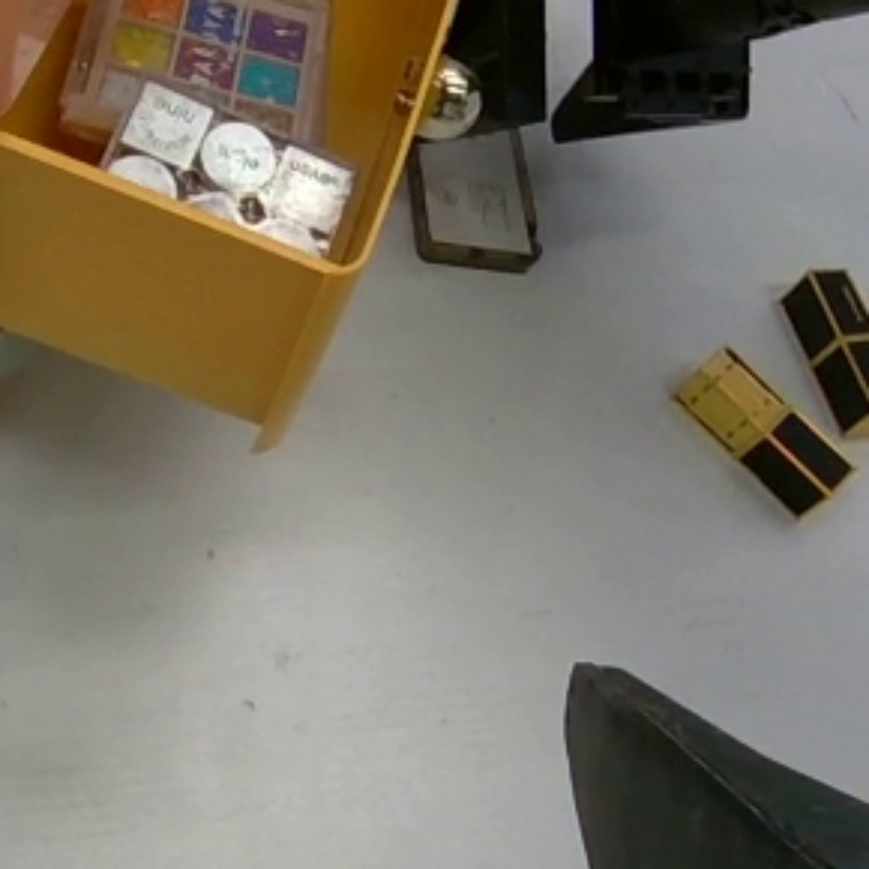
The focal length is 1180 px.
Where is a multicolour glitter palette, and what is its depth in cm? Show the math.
Pixel: (235, 34)
Opposite edges: (80, 48), (325, 51)
Size in pixels = √((325 − 80)² + (51 − 48)²) = 245 px
Real size ≈ 7.4 cm
Distance = focal length × real size / size in pixels = 1180 × 7.4 / 245 = 35.6 cm
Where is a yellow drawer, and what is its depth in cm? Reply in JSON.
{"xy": [82, 262], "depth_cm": 27.1}
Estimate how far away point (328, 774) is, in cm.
38.9
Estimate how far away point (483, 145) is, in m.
0.51
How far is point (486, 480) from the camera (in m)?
0.45
